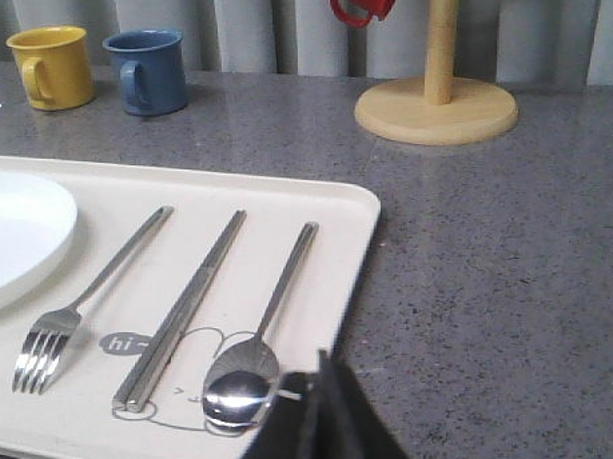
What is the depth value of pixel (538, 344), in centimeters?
About 34.2 centimeters.
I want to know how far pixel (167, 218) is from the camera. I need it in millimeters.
Looks like 470 millimeters.
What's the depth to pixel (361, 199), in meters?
About 0.466 meters from the camera.
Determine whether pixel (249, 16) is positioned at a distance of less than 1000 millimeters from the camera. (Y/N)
Y.
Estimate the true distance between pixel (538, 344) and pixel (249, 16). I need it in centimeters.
The distance is about 51.8 centimeters.
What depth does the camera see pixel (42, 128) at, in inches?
The depth is 24.9 inches.
